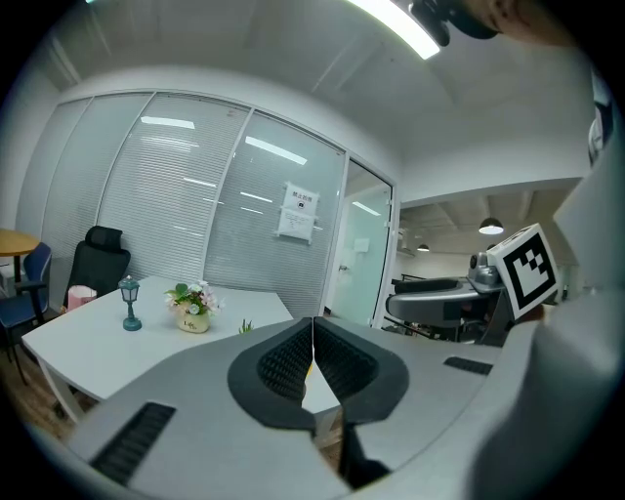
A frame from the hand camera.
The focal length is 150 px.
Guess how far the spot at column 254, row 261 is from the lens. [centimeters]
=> 115 centimetres
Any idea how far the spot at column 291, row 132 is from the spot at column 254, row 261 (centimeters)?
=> 130 centimetres
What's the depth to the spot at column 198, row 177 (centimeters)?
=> 92 centimetres
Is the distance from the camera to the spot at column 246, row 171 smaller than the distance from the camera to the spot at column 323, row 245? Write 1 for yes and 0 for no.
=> 1
